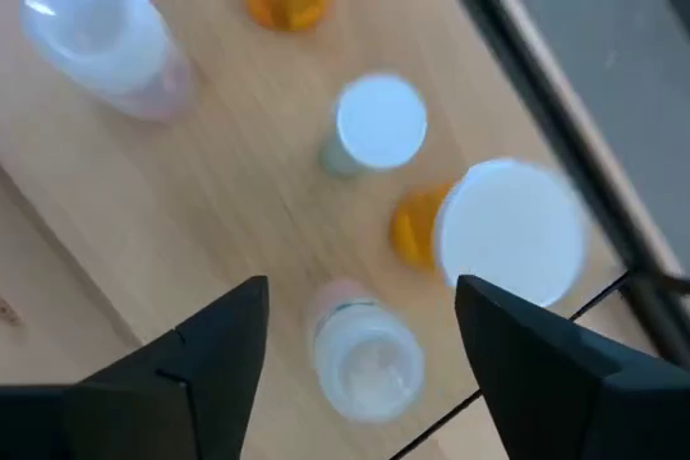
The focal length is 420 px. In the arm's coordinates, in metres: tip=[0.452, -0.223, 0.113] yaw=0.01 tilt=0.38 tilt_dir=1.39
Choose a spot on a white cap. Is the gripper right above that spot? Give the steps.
White cap: at (510, 231)
Where the gripper would land: (345, 275)
Gap right in the image ≈ 0.039 m
Gap up in the image ≈ 0.019 m
Image right, in the arm's axes = (cos(yaw), sin(yaw)) = (cos(0.01), sin(0.01)) = (1.000, 0.010)
Image up, in the arm's axes = (-sin(yaw), cos(yaw)) = (-0.010, 1.000)
Move = gap right * image right + gap up * image up = 0.039 * (1.000, 0.010) + 0.019 * (-0.010, 1.000) = (0.039, 0.019) m
New position = tip + move = (0.452, -0.223) + (0.039, 0.019) = (0.491, -0.204) m
Distance to move = sqrt(0.039^2 + 0.019^2) = 0.043 m
Lined up (within 0.02 m)? 0.043 >= 0.02, so no
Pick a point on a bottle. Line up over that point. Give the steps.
Bottle: at (104, 40)
Where the gripper would land: (345, 275)
Gap right in the image ≈ -0.073 m
Gap up in the image ≈ 0.070 m
Image right, in the arm's axes = (cos(yaw), sin(yaw)) = (cos(0.01), sin(0.01)) = (1.000, 0.010)
Image up, in the arm's axes = (-sin(yaw), cos(yaw)) = (-0.010, 1.000)
Move = gap right * image right + gap up * image up = -0.073 * (1.000, 0.010) + 0.070 * (-0.010, 1.000) = (-0.074, 0.069) m
New position = tip + move = (0.452, -0.223) + (-0.074, 0.069) = (0.378, -0.154) m
Distance to move = sqrt((-0.074)^2 + 0.069^2) = 0.101 m
Lined up before moving (within 0.02 m)? 0.101 >= 0.02, so no
